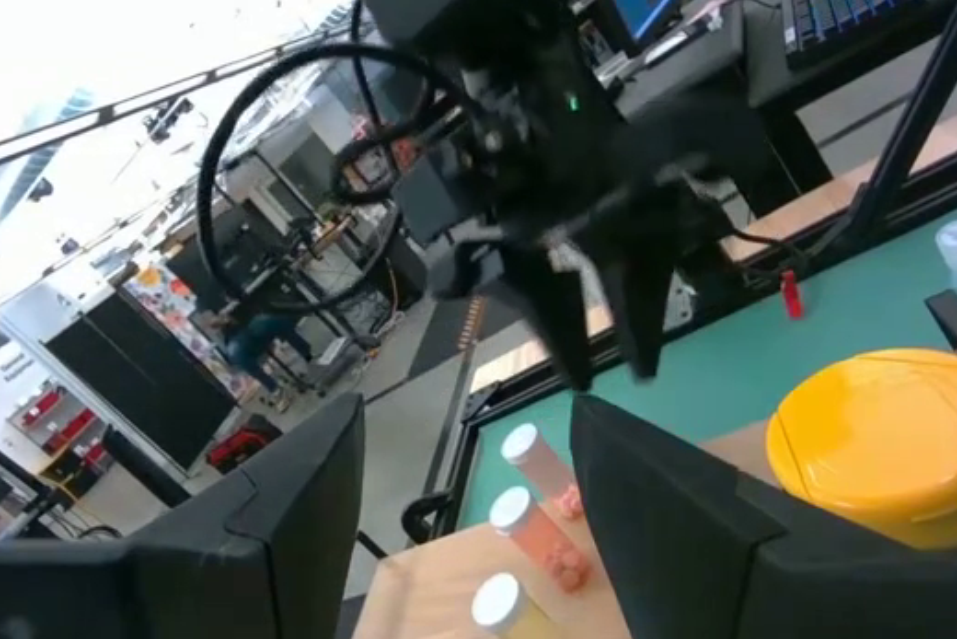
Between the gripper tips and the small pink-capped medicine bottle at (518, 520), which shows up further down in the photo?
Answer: the small pink-capped medicine bottle at (518, 520)
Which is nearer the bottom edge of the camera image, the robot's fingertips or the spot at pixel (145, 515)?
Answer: the spot at pixel (145, 515)
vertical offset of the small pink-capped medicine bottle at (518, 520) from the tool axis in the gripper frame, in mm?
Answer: 153 millimetres down
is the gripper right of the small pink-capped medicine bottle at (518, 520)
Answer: nope
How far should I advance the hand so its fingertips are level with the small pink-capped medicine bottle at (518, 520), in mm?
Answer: 161 millimetres
